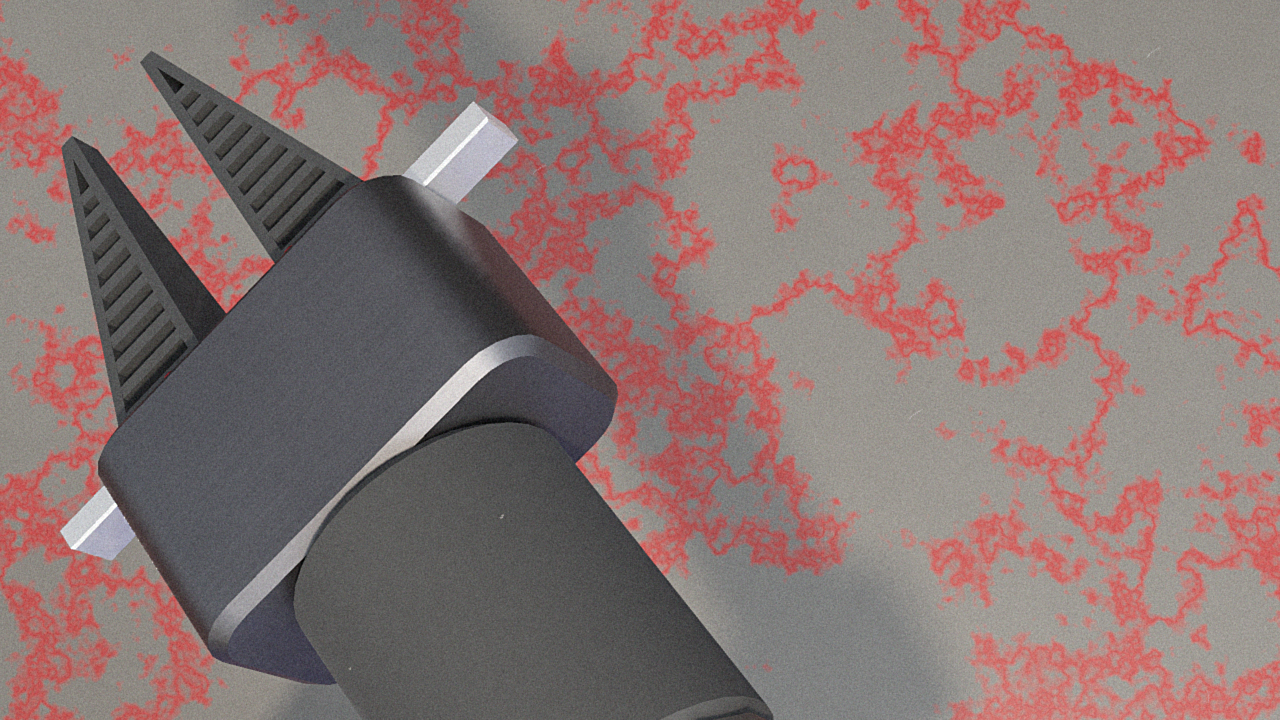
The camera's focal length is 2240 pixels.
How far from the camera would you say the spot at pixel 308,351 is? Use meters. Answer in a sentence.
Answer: In camera coordinates, the spot at pixel 308,351 has a depth of 0.41 m.
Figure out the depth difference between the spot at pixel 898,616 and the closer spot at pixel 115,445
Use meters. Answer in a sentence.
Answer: The spot at pixel 898,616 is farther from the camera than the spot at pixel 115,445 by 1.17 m.
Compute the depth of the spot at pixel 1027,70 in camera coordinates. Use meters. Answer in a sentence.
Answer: In camera coordinates, the spot at pixel 1027,70 has a depth of 1.68 m.
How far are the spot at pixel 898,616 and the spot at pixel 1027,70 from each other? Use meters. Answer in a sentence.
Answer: The spot at pixel 898,616 and the spot at pixel 1027,70 are 0.42 m apart.
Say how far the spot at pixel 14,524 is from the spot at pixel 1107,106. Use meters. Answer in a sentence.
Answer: The straight-line distance between the spot at pixel 14,524 and the spot at pixel 1107,106 is 0.86 m.
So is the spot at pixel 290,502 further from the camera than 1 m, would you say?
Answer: No
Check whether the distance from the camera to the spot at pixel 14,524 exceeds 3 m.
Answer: No
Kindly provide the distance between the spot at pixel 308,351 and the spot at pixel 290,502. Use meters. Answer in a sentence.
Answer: The direct distance between the spot at pixel 308,351 and the spot at pixel 290,502 works out to 0.03 m.
